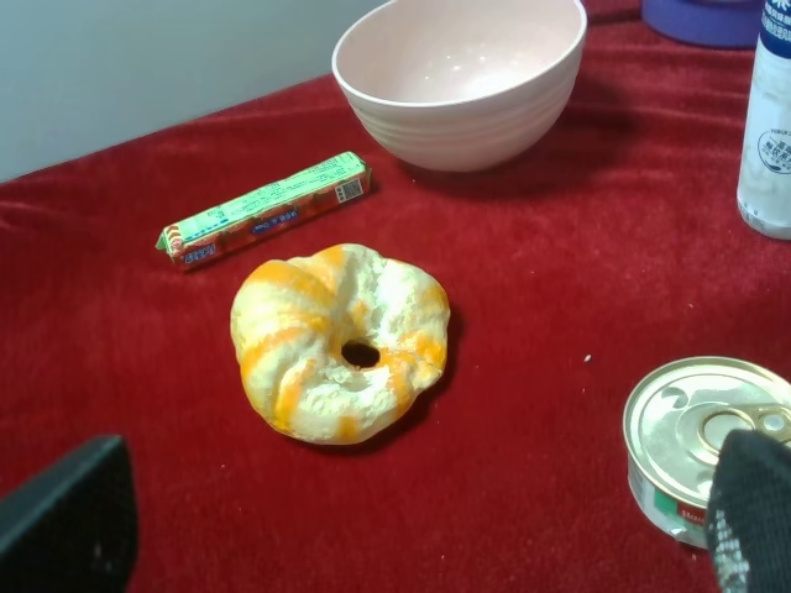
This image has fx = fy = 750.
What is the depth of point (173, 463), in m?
0.108
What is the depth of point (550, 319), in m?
0.368
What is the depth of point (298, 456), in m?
0.341
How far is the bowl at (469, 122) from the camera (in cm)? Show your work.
Actual span ≈ 13.0 cm
Edge pixels: (339, 85), (572, 85)
Apparent span = 572 − 339 = 233 px
Distance from the camera = focal length × actual span ÷ apparent span = 750 × 13.0 ÷ 233 = 41.8 cm
